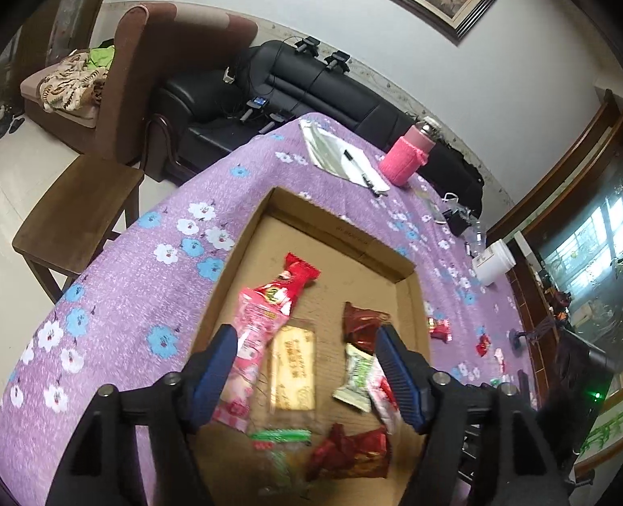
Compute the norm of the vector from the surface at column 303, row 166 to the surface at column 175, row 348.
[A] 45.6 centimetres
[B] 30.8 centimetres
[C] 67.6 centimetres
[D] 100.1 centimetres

[B] 30.8 centimetres

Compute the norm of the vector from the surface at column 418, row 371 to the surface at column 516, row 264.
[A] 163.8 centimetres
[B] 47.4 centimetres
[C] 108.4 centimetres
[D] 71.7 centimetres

[A] 163.8 centimetres

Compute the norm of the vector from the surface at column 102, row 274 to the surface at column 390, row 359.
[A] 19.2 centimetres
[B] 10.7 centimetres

[A] 19.2 centimetres

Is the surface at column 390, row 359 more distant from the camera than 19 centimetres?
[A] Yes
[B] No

[B] No

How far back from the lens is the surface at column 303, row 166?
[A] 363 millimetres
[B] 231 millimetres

[A] 363 millimetres

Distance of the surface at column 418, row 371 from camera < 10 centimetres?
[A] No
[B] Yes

[B] Yes

